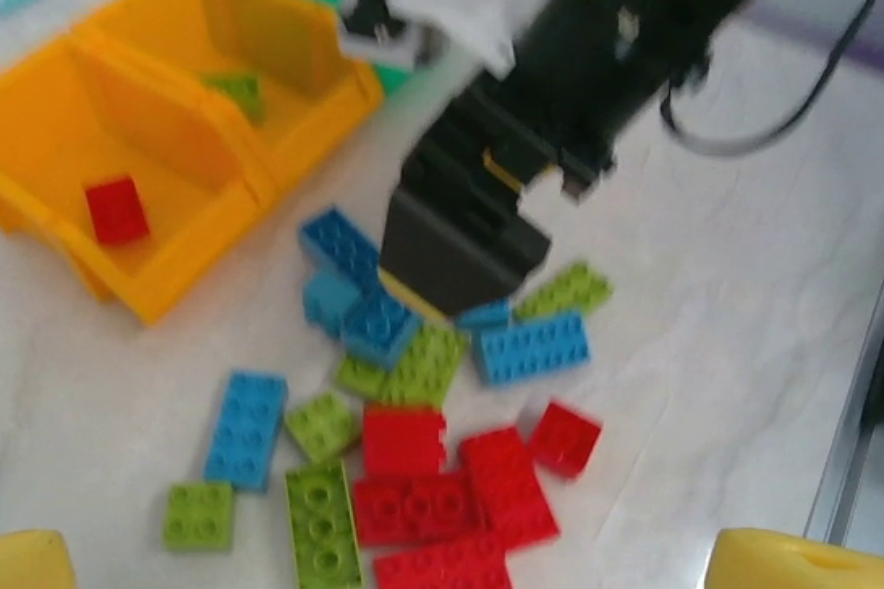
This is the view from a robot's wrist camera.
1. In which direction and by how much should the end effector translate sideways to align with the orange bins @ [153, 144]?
16.3 centimeters left.
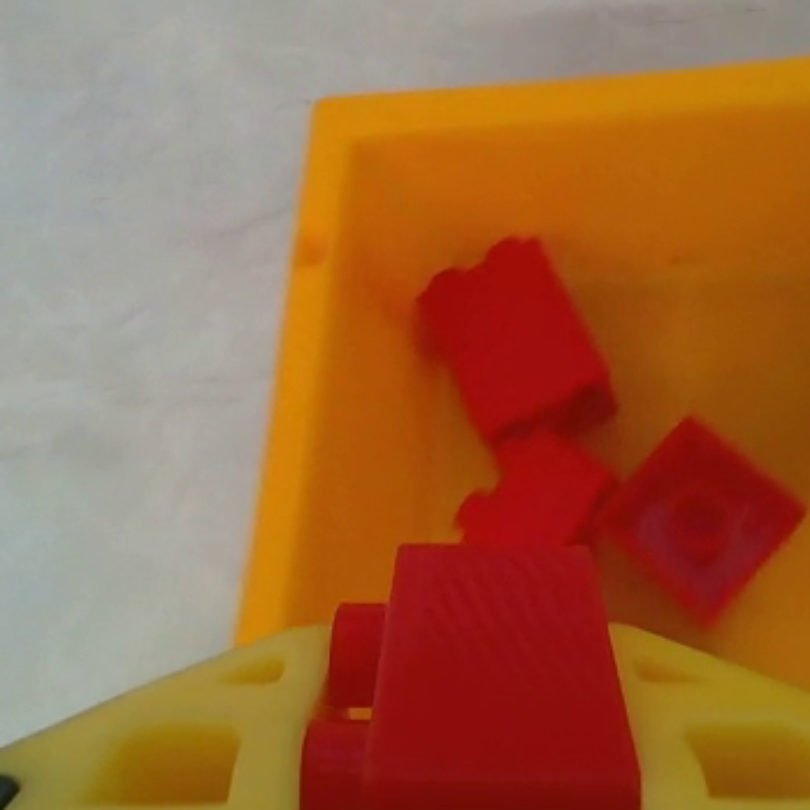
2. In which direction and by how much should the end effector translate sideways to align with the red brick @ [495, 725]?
0.2 centimeters right.
